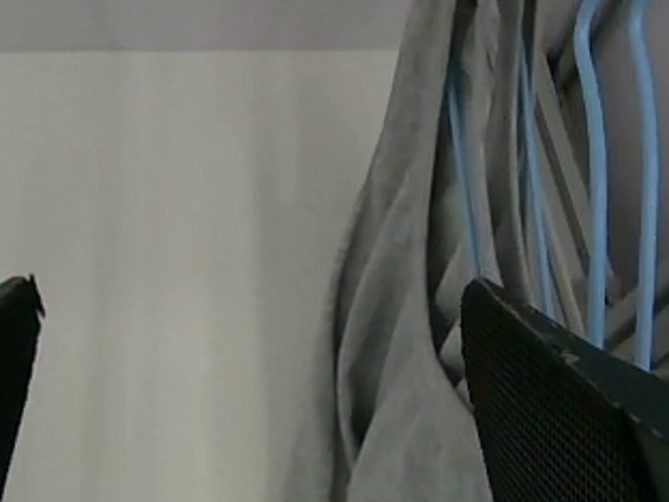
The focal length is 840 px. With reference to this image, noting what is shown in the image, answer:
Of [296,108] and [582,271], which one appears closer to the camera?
[582,271]

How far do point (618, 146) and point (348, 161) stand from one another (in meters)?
0.22

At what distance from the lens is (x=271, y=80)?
0.72 m

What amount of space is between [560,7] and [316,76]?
21.8 centimetres

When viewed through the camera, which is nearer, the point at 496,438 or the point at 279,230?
the point at 496,438

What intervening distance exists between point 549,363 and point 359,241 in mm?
339

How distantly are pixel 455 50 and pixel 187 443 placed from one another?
1.148 feet

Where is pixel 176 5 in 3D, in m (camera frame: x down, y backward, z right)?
(-0.202, -0.671, -0.130)

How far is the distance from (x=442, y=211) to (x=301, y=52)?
1.330 ft

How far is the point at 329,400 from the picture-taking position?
502 millimetres

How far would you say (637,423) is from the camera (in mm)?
88

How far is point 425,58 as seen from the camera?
14.44 inches

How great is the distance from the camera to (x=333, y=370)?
48.9cm

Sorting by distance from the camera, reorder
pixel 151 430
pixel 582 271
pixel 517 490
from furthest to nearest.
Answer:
pixel 582 271, pixel 151 430, pixel 517 490

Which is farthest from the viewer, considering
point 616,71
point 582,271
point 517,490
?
point 616,71

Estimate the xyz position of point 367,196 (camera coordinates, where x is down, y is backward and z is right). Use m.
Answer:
(-0.029, -0.434, 0.017)

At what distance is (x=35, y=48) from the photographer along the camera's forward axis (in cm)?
70.0

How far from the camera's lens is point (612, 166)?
0.71 m

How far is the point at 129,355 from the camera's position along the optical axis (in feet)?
1.98

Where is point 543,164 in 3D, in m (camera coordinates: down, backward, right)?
(-0.071, -0.683, 0.166)

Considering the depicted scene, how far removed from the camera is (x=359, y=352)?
46.8cm

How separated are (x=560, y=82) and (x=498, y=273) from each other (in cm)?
48.6

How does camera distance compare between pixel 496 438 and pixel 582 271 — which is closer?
pixel 496 438
